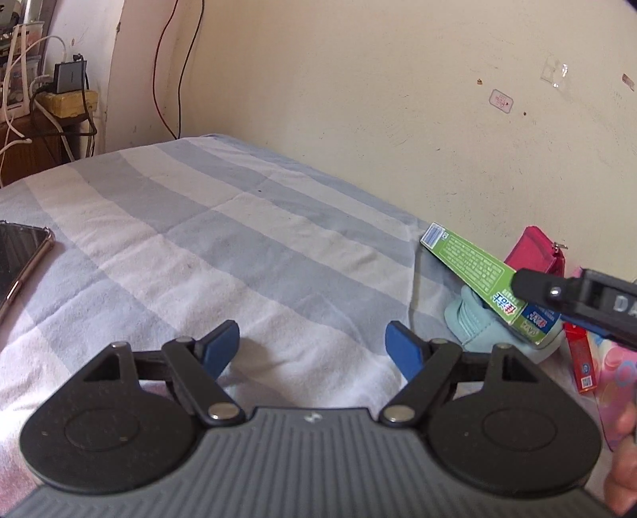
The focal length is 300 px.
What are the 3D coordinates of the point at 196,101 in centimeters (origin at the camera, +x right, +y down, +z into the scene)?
(-21.6, -29.1, 47.8)

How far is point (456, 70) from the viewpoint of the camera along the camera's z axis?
313mm

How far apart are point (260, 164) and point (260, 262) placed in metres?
0.22

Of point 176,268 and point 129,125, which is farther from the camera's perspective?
point 129,125

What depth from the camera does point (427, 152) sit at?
1.263ft

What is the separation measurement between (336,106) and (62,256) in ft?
1.30

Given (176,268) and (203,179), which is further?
(203,179)

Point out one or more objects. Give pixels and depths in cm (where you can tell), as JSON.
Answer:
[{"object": "striped bedsheet", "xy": [199, 247], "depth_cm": 21.4}, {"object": "phone", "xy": [16, 259]}, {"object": "green box", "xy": [478, 275], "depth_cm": 20.5}, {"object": "teal pouch", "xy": [474, 323], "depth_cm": 19.4}, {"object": "purse", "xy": [538, 255], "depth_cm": 25.2}]

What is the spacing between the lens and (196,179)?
0.30 metres

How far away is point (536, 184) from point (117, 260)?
0.50 m

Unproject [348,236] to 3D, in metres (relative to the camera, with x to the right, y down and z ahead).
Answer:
(0.038, -0.019, 0.296)

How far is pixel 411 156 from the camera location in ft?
1.30

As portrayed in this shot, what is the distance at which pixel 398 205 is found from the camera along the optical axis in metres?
0.44

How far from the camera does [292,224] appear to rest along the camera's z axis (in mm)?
284

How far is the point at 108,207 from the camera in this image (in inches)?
8.58

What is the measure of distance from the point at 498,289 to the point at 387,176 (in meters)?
0.29

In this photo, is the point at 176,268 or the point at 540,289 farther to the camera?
the point at 176,268

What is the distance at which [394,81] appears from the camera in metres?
0.35
